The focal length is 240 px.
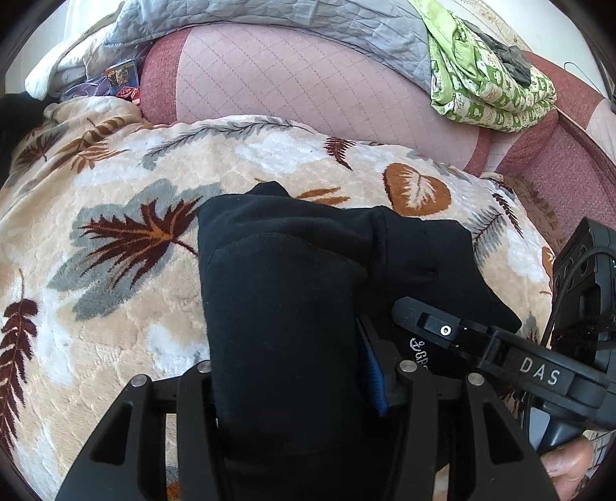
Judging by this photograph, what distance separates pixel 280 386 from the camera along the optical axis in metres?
0.065

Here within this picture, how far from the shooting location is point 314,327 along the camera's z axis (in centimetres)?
8.0

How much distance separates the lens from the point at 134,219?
156 mm

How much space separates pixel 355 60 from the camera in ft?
0.952

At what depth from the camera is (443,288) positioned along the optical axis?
130 millimetres

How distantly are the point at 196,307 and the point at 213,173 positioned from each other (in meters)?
0.139

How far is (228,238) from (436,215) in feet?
0.836

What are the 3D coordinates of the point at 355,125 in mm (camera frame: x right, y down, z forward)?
(87, -234, 367)

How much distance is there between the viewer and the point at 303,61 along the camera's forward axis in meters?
0.281

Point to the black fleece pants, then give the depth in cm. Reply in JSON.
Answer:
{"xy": [292, 292], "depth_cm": 8.3}

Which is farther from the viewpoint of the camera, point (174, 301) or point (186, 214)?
point (186, 214)

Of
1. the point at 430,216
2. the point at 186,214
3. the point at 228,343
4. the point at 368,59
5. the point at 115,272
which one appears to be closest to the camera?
the point at 228,343

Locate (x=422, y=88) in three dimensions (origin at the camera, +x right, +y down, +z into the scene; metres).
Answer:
(0.214, -0.310, 0.313)

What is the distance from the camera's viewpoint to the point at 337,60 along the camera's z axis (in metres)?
0.287

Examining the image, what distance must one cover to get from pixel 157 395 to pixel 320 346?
0.064 metres

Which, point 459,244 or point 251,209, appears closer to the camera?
point 251,209

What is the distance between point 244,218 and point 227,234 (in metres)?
0.012

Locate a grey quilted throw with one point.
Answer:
[269,19]

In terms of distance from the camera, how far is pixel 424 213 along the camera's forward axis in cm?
25.3
